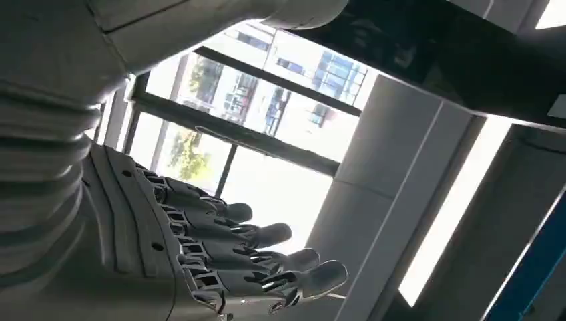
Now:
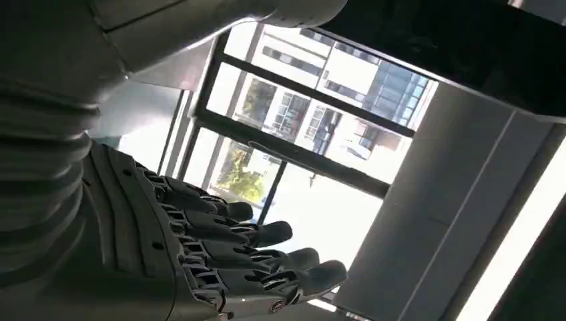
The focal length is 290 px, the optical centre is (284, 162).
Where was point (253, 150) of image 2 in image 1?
[203, 133]
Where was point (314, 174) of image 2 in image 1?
[266, 156]
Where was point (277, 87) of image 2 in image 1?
[224, 66]
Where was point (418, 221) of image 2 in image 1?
[365, 195]
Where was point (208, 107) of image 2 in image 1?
[148, 90]
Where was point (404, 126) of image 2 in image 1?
[351, 104]
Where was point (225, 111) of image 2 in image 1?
[169, 94]
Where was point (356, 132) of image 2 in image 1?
[306, 109]
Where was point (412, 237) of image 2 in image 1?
[361, 211]
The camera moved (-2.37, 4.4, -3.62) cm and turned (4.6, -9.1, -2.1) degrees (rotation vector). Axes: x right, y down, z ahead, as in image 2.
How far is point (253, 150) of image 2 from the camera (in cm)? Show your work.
In image 1: (203, 133)
Lens distortion: small
Corrected for the turn = (203, 133) rotated by (-4.6, 9.1, 2.1) degrees = (252, 155)
Disparity in y = 155 - 150 = 5 px, too small to triangulate
Depth by eye: about 297.5 cm
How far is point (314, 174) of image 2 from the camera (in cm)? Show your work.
In image 1: (266, 156)
Lens distortion: small
Corrected for the turn = (266, 156) rotated by (-4.6, 9.1, 2.1) degrees = (312, 180)
Disparity in y = 180 - 174 = 6 px, too small to triangulate
Depth by eye: about 294.2 cm
